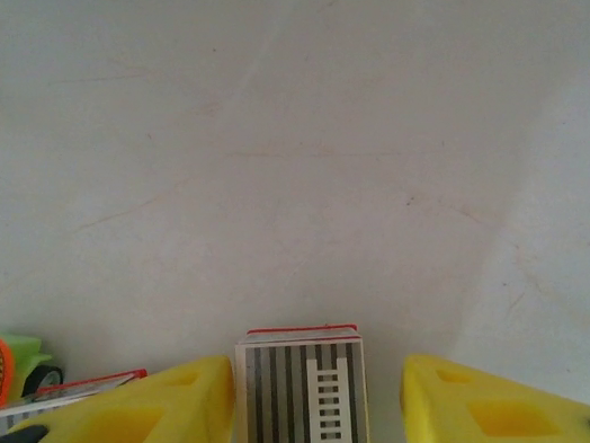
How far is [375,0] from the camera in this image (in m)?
0.141

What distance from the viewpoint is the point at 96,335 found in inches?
5.03

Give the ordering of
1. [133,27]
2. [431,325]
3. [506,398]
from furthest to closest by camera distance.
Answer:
[133,27], [431,325], [506,398]

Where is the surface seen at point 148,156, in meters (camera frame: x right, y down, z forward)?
(-0.045, -0.020, 0.136)

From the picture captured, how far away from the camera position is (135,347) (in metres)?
0.126

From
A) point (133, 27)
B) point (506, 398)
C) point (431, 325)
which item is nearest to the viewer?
point (506, 398)

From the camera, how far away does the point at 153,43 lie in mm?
143

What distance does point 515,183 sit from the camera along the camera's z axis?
0.420 feet

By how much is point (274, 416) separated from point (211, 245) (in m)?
0.057

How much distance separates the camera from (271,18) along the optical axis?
0.142m

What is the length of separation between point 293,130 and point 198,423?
0.290ft

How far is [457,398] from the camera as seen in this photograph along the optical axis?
7.0cm

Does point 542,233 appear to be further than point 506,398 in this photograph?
Yes

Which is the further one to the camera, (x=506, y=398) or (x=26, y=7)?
(x=26, y=7)

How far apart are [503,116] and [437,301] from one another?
6.0 cm

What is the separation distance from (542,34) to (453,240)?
0.073 meters

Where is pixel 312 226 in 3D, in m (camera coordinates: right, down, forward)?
(0.005, 0.001, 0.129)

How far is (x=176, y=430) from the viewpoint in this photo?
0.064 meters

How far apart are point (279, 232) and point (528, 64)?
0.307ft

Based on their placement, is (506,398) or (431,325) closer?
(506,398)

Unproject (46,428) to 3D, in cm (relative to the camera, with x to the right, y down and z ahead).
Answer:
(-3.6, 3.0, 6.6)

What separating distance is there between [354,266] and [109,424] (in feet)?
0.244

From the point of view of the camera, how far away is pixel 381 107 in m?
0.135
